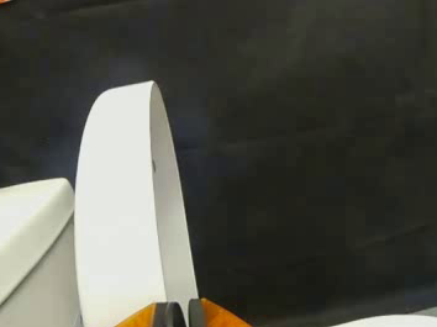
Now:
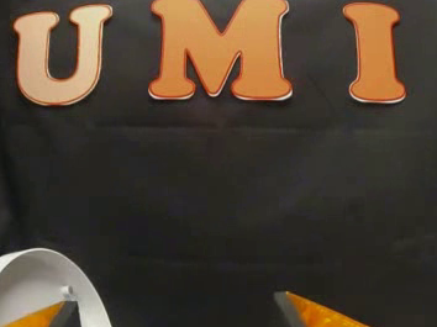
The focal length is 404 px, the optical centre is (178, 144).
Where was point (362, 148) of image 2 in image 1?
[346, 6]
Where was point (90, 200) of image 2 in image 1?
[56, 103]
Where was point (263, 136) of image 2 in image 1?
out of view
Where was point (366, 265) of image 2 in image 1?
[375, 130]
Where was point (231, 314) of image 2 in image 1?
[245, 205]
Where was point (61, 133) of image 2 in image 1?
[7, 34]
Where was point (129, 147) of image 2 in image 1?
[90, 33]
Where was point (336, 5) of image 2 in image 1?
out of view
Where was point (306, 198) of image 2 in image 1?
[300, 61]
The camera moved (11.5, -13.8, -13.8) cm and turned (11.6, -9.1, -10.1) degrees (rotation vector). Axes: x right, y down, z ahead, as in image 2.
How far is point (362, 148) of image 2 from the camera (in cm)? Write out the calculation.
Match in image 1: (346, 6)
Lens distortion: too large to triangulate
Estimated depth ≈ 99.1 cm
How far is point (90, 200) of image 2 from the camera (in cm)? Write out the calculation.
Match in image 1: (56, 103)
Lens distortion: too large to triangulate
Estimated depth ≈ 110.8 cm
